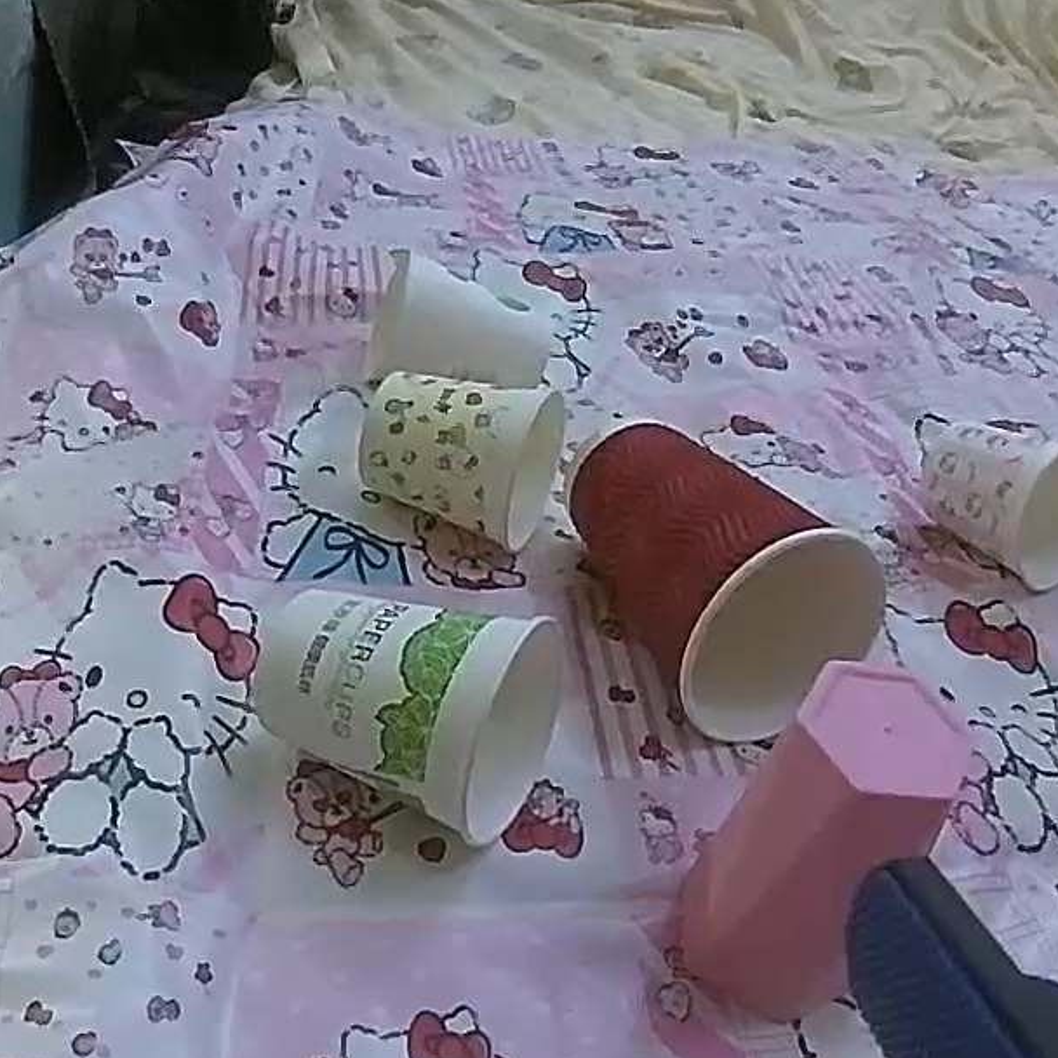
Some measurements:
If a waterline drawn on the image rose steadily from its bottom edge, which of the pink faceted cup at (816,843) or the leaf-print cup at (463,456) would it reach first?

the pink faceted cup

If the photo is cropped starting at the upper edge, would the green-print paper cup at (411,709) be removed before the plain white cup at (455,314)?

no

From the viewpoint of someone looking back toward the camera, is the pink faceted cup at (816,843) right of the green-print paper cup at (411,709)?

no

Would pulling the pink faceted cup at (816,843) toward the plain white cup at (455,314) mean dragging it to the left in the image?

yes

If an outpainting tool extended the scene outward past the small patterned cup at (1010,498), away from the green-print paper cup at (411,709), which border would grow, right or left?

right

In a left-right mirrored copy of the photo, which side of the small patterned cup at (1010,498) is the leaf-print cup at (463,456) on, right or left?

right

